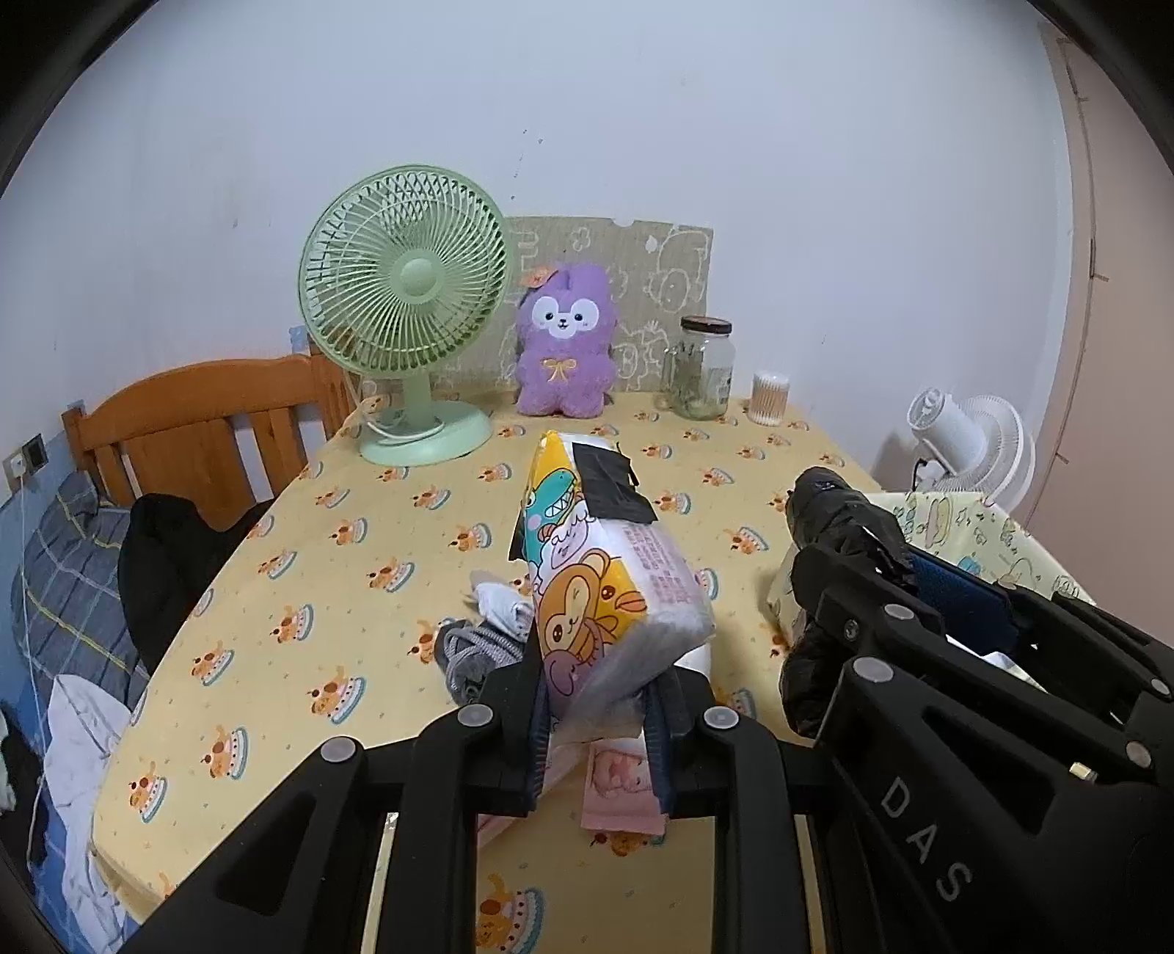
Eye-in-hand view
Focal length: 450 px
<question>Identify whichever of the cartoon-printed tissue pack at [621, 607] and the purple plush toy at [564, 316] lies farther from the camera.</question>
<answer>The purple plush toy</answer>
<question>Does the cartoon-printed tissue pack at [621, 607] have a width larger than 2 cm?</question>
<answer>Yes</answer>
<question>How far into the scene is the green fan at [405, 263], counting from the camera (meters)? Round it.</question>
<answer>Approx. 0.33 m</answer>
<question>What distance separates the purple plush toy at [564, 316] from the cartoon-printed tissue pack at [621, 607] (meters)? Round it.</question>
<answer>Approx. 0.55 m</answer>
